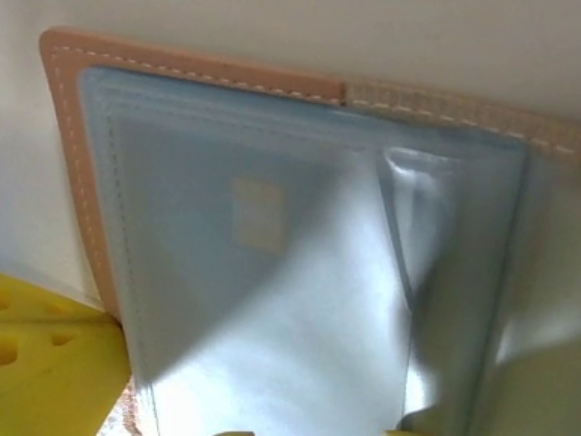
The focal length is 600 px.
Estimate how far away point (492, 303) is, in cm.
7.7
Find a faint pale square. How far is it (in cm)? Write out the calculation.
Position in the image: (258, 210)
Edges: (260, 181), (260, 249)
Apparent size = 249 - 181 = 68 px
Actual size ≈ 1.1 cm
Depth = focal length * actual size / apparent size = 600 * 1.1 / 68 = 9.7 cm
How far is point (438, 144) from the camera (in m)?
0.071
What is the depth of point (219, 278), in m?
0.099
